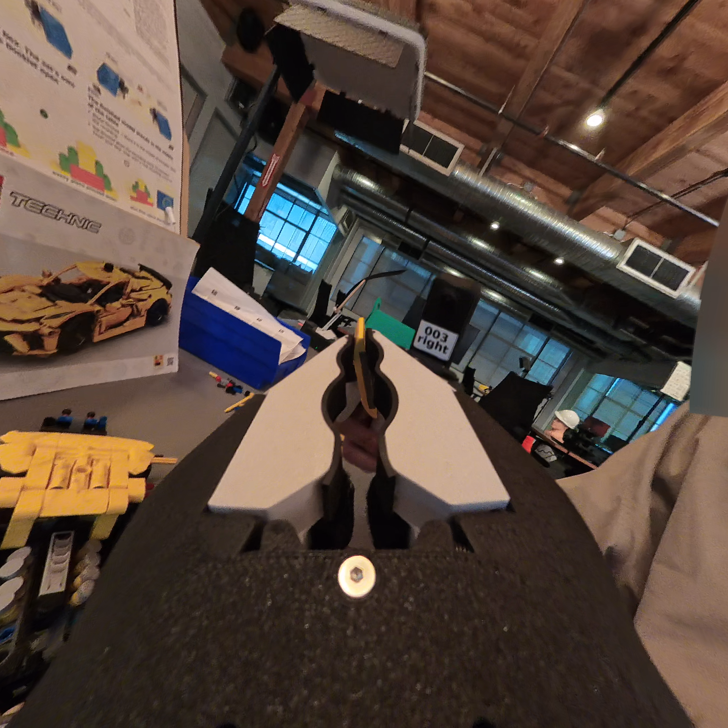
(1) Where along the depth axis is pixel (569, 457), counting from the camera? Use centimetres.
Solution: 306.1cm
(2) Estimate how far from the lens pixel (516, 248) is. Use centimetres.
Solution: 494.2cm
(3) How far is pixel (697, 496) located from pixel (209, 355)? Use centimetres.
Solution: 64.8cm
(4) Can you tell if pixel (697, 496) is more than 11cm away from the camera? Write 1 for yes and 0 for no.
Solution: 1
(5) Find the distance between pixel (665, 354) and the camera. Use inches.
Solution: 187.9in
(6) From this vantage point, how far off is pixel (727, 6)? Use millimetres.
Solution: 1784mm
